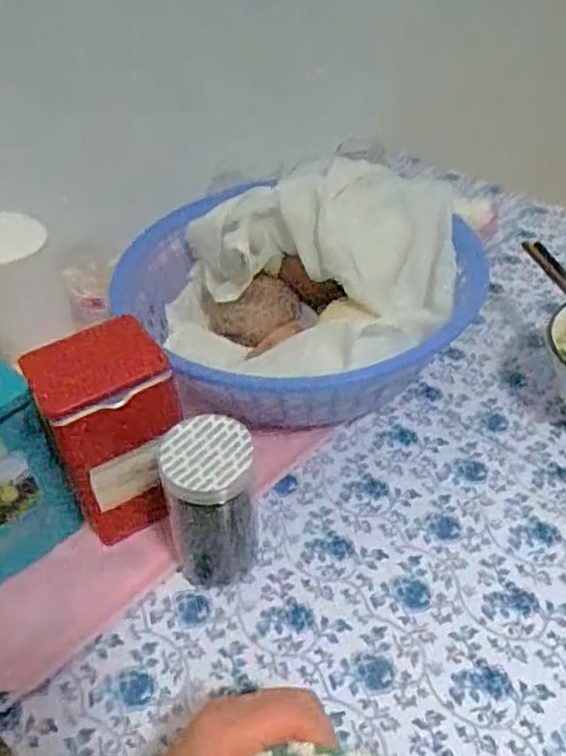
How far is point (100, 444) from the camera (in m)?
0.450
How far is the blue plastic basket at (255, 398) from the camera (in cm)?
61.0
